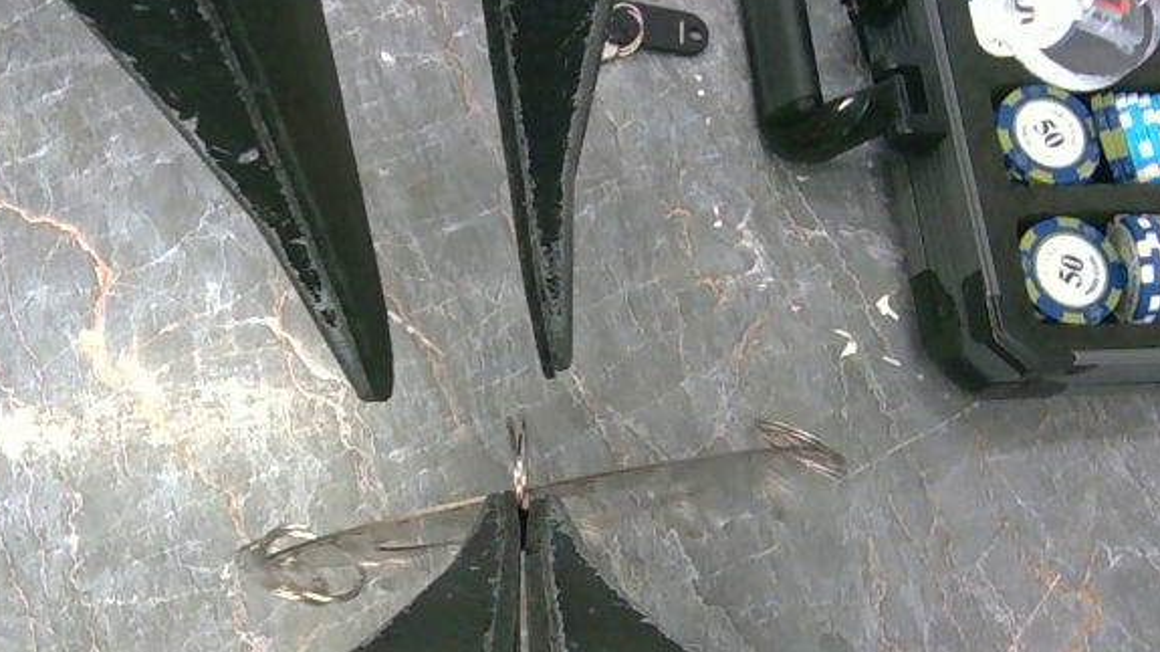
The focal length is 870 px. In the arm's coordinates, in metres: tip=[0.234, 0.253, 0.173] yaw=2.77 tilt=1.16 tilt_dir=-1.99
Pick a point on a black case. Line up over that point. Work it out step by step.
Black case: at (1005, 354)
Where the gripper would land: (472, 586)
Offset right in the image ≈ 0.174 m
Offset up in the image ≈ 0.073 m
Image right, in the arm's axes = (cos(yaw), sin(yaw)) = (cos(2.77), sin(2.77)) = (-0.932, 0.363)
Image up, in the arm's axes = (-sin(yaw), cos(yaw)) = (-0.363, -0.932)
Move = offset right × image right + offset up × image up = 0.174 × (-0.932, 0.363) + 0.073 × (-0.363, -0.932) = (-0.189, -0.005) m
New position = tip + move = (0.234, 0.253) + (-0.189, -0.005) = (0.045, 0.248) m
Distance to move = √((-0.189)² + (-0.005)²) = 0.189 m
Lined up before moving (within 0.02 m)? 0.189 ≥ 0.02, so no
